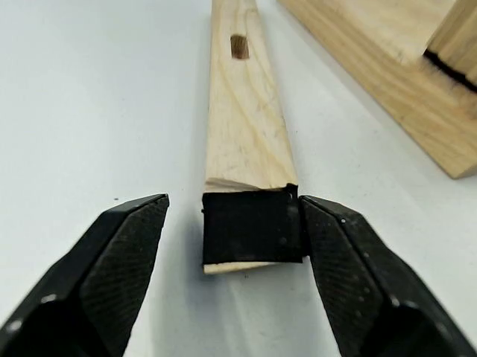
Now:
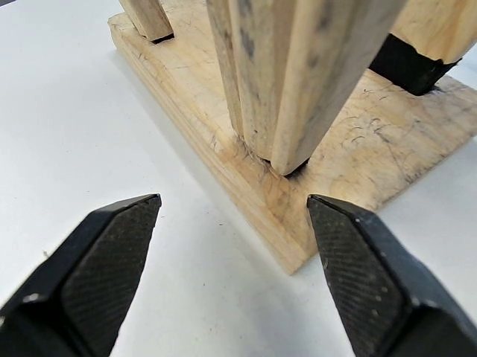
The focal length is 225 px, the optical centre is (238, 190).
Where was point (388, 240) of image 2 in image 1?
on the gripper
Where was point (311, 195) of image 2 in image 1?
on the gripper
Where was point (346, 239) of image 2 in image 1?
on the gripper
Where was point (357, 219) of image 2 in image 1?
on the gripper
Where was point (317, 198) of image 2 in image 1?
on the gripper
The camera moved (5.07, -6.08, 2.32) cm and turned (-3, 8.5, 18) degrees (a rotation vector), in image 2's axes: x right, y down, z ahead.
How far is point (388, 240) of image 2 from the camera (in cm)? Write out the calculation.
In image 1: it moves with the camera, so can't triangulate
Estimated depth ≈ 6.0 cm
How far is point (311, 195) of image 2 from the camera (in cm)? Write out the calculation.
In image 1: it moves with the camera, so can't triangulate
Estimated depth ≈ 8.7 cm
